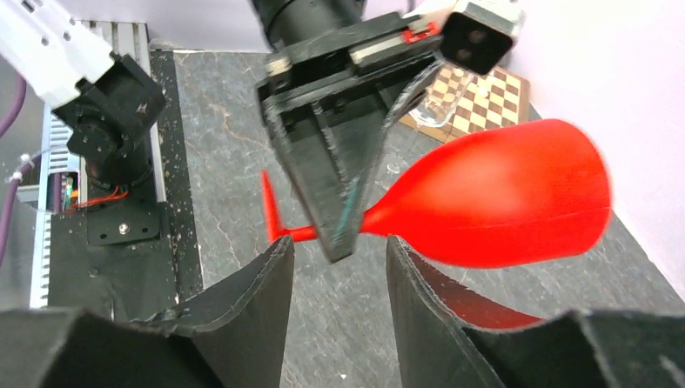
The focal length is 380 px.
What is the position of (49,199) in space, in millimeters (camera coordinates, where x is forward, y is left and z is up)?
(414, 326, -6)

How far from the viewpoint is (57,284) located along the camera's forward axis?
366mm

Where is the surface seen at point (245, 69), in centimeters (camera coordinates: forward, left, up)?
(63.0, 16.3, 20.9)

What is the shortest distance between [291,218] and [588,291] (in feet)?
1.476

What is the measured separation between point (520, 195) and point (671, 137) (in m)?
0.619

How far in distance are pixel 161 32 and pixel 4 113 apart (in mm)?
281

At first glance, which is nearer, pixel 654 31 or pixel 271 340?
pixel 271 340

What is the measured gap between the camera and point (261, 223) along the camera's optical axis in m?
0.471

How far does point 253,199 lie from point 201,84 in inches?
8.85

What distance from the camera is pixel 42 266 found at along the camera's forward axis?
1.222ft

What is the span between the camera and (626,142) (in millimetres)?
655

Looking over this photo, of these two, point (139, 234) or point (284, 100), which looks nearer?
point (284, 100)

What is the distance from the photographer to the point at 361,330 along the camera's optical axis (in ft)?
1.396

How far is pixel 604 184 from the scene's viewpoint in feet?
0.570

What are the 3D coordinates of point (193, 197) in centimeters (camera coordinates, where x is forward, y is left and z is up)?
(46.7, 18.5, -0.4)

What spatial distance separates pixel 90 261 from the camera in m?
0.386

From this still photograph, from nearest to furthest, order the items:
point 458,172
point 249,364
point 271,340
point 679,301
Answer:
point 249,364 < point 271,340 < point 458,172 < point 679,301

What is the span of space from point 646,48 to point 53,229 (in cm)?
87.9

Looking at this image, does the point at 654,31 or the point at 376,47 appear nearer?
the point at 376,47

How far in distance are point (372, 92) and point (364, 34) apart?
0.100ft

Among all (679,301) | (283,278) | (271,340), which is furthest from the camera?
(679,301)

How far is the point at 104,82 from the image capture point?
343mm

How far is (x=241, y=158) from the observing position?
51.9 cm
